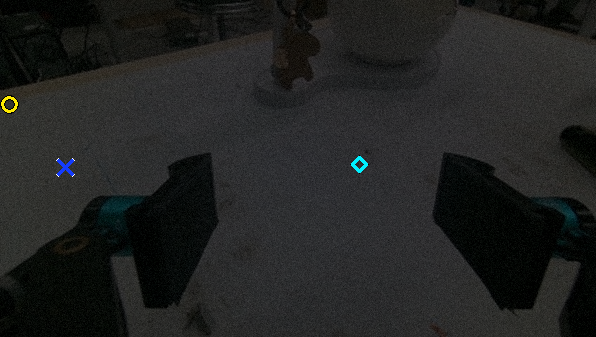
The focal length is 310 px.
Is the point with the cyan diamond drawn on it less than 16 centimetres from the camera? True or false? False.
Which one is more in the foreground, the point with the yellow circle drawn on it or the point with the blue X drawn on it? The point with the blue X drawn on it.
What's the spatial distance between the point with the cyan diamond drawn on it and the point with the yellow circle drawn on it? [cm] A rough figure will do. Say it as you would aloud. Thirty-one centimetres.
